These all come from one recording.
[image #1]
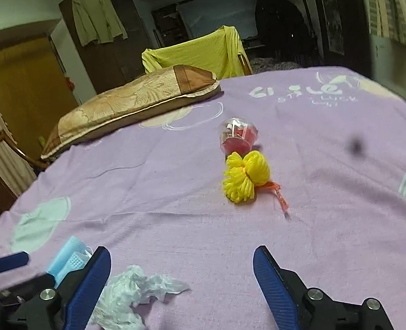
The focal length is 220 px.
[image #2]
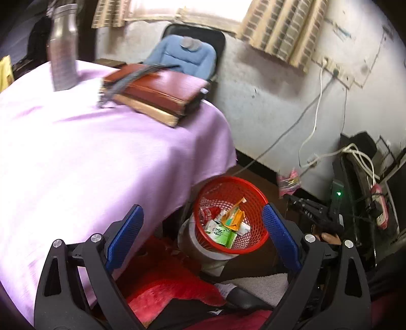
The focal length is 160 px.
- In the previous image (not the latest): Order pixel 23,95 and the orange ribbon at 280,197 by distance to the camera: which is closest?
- the orange ribbon at 280,197
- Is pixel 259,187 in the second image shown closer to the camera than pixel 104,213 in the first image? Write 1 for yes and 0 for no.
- 0
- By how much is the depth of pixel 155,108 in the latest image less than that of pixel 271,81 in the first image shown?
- 0.411 m
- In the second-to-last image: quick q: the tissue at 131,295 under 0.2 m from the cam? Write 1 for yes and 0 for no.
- 1
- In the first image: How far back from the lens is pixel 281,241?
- 0.175 m
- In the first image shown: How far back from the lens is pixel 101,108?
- 0.595 m
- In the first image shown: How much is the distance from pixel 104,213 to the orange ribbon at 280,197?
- 0.225 m
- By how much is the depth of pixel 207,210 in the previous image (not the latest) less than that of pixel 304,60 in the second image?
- 0.262 m
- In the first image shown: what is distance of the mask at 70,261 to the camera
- 0.170 m
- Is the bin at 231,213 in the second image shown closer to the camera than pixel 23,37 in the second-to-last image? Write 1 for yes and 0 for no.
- 1
